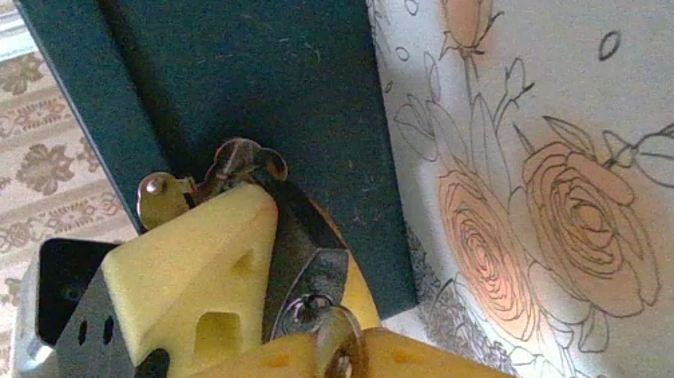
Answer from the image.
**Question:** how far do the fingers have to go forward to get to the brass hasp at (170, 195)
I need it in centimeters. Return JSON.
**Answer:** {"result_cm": 4.1}

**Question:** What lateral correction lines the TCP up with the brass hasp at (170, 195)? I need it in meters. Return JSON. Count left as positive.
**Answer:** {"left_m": 0.040}

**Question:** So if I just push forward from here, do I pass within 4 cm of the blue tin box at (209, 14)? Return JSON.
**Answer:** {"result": false}

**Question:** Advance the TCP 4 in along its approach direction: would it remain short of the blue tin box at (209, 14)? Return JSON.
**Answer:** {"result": false}

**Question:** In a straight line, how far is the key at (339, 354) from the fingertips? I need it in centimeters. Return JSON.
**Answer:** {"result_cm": 0.7}

